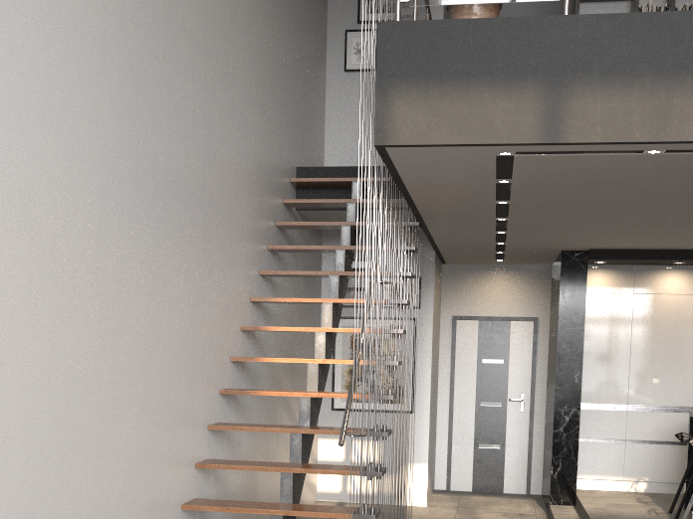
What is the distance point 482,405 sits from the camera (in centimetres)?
1002

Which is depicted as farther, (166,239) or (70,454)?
(166,239)

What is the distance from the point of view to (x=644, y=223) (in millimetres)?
6874

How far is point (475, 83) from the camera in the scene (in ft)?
14.9

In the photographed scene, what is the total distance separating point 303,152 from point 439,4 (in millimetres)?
3832

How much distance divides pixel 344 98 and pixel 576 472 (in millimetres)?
4479

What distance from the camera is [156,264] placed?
15.8 feet

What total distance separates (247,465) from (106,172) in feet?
6.59

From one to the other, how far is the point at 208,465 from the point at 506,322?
18.1ft

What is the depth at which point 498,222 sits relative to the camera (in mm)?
7066

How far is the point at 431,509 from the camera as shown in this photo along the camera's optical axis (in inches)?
342

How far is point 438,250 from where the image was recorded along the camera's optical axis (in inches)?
352

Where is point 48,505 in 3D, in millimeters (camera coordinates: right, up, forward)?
(-1253, -1018, 3534)

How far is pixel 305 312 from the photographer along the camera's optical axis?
27.9 feet

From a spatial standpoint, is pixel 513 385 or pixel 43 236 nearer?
pixel 43 236

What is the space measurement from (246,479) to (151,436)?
6.33 feet

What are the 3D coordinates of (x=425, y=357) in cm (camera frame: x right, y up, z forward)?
(82, -100, 902)

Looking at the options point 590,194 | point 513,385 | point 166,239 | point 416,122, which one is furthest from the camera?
point 513,385

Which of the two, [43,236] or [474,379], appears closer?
[43,236]

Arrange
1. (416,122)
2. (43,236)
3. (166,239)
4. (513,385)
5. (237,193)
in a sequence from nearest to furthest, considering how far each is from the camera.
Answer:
(43,236)
(416,122)
(166,239)
(237,193)
(513,385)

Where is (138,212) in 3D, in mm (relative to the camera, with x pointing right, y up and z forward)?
(-1062, 233, 4600)

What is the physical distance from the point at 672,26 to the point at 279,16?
12.7 ft

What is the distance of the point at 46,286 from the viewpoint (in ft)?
11.9
